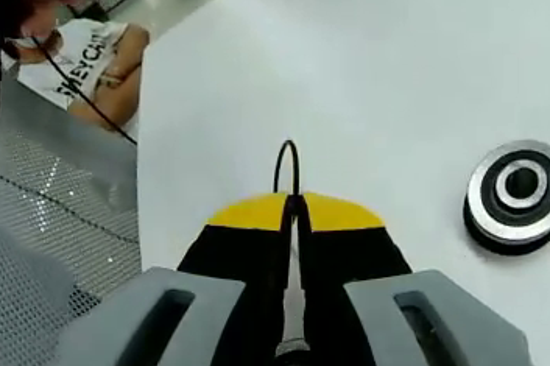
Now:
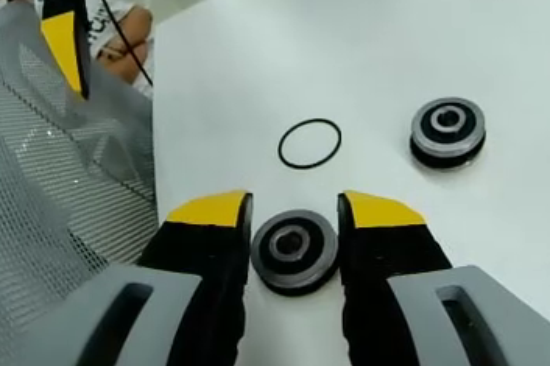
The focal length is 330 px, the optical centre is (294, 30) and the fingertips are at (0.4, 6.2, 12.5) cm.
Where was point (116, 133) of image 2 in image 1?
[96, 186]
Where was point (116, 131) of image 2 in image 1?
[96, 184]
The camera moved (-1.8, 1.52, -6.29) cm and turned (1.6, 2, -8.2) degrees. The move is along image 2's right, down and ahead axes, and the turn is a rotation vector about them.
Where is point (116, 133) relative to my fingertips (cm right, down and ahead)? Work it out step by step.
In image 1: (96, 186)
Lens distortion: too large to triangulate
Estimated depth ~ 25.3 cm
Right of the camera ~ -15.8 cm
Down from the camera ~ 9.1 cm
From the fingertips = (right, down, depth) - fingertips = (-15.8, 9.1, 25.3) - (0.4, 6.2, 12.5) = (-16.2, 2.9, 12.8) cm
Between the fingers? no
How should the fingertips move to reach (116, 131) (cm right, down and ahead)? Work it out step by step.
In image 1: (96, 184)
Lens distortion: too large to triangulate
Estimated depth ~ 25.4 cm
Right of the camera ~ -15.9 cm
Down from the camera ~ 9.0 cm
From the fingertips = (right, down, depth) - fingertips = (-15.9, 9.0, 25.4) - (0.4, 6.2, 12.5) = (-16.3, 2.8, 12.9) cm
Between the fingers? no
